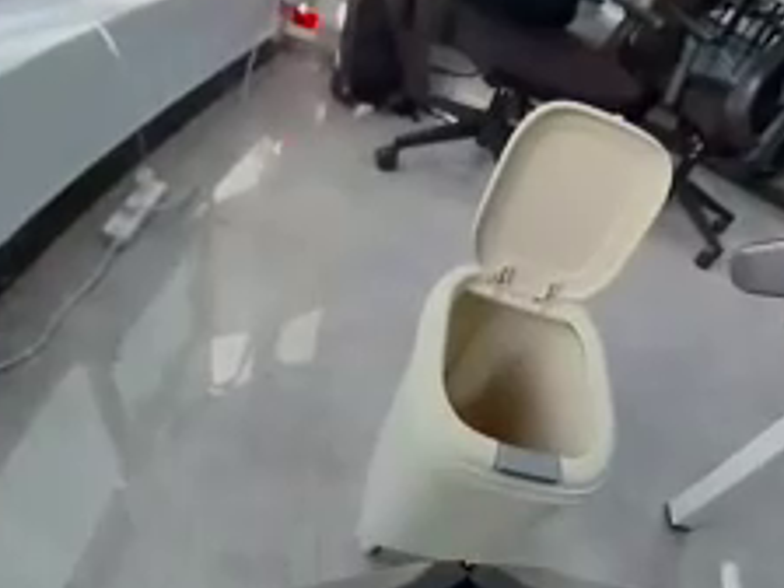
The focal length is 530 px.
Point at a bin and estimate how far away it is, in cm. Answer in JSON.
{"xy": [502, 411], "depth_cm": 77.8}
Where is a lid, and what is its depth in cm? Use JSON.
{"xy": [579, 187], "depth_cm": 57.1}
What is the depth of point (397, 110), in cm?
166.4
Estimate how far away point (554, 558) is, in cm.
83.5
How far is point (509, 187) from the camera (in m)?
0.572
